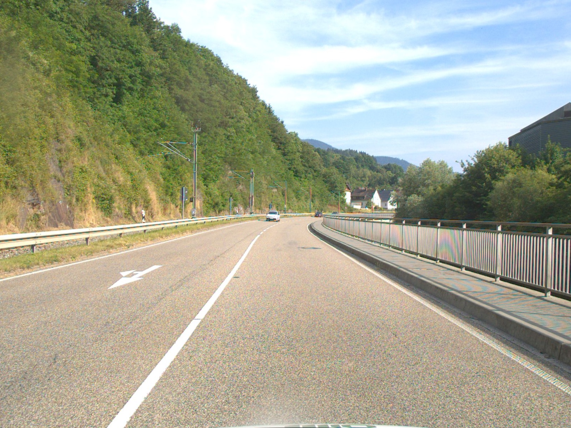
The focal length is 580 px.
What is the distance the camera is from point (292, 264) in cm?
1732

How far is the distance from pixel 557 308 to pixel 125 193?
2058 inches

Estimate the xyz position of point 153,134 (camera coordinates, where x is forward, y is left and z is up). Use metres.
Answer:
(71.91, 16.33, 9.38)

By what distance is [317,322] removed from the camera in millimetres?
7964

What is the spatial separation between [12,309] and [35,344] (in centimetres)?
256

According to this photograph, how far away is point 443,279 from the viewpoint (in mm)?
12017

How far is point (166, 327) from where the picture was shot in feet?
24.5

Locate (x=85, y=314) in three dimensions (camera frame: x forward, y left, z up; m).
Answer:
(8.32, 2.86, -1.37)

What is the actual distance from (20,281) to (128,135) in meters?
53.4

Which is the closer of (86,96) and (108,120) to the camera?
(86,96)

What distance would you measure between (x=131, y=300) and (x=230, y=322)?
2.52 meters

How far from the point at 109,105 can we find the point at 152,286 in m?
57.4

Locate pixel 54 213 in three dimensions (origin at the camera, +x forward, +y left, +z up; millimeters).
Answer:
(38465, 15268, 61)

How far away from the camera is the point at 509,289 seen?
414 inches

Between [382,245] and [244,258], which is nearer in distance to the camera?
[244,258]

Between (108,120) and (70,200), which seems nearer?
(70,200)

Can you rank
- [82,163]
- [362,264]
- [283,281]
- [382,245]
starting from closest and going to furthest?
[283,281], [362,264], [382,245], [82,163]

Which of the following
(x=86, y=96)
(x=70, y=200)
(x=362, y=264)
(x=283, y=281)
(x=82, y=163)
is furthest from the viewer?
(x=86, y=96)

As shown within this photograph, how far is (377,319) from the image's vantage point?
823 centimetres

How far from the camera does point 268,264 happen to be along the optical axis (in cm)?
1691

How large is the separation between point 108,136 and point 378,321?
5747cm

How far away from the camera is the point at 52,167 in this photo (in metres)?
40.2

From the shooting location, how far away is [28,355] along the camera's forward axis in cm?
595
